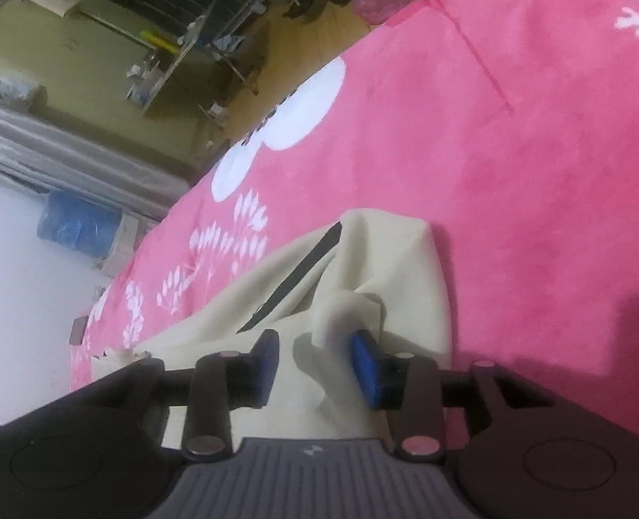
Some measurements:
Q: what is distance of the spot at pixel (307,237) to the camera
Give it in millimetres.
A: 217 mm.
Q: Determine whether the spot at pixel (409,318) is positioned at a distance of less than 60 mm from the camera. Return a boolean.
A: False
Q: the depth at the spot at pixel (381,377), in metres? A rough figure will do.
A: 0.10 m.
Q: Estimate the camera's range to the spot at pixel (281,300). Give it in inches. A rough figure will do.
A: 8 in.
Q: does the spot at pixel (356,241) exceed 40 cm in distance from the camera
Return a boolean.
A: False
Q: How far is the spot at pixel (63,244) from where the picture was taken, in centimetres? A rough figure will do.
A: 148 cm.
